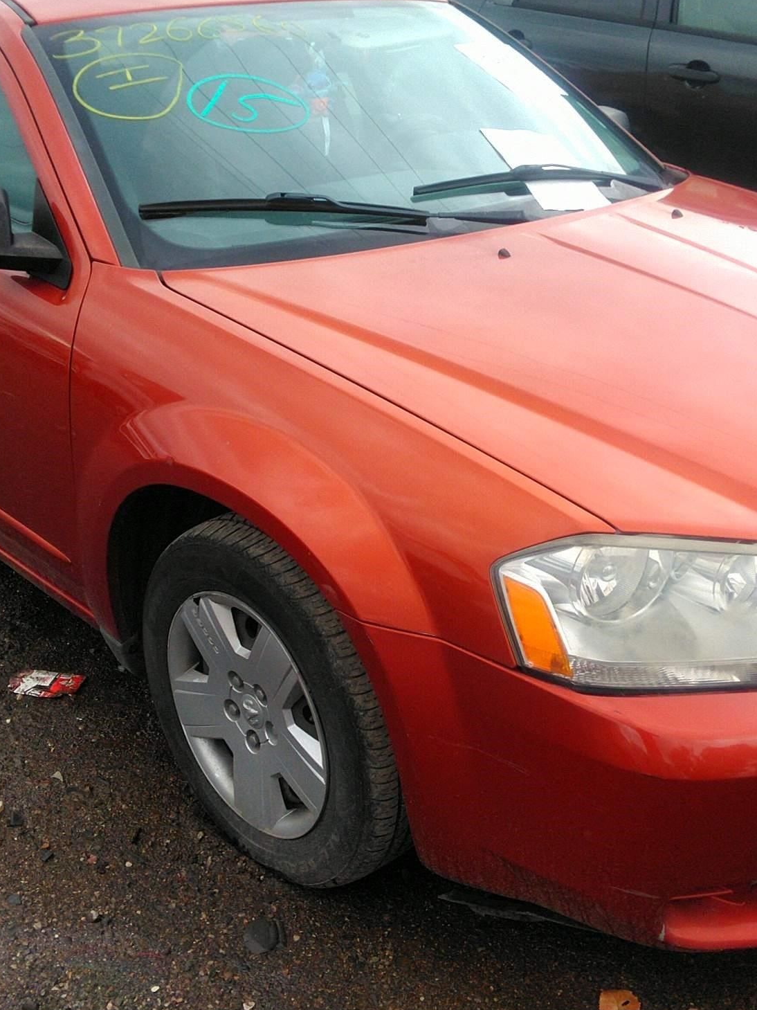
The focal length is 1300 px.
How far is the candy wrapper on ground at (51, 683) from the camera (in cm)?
329.5
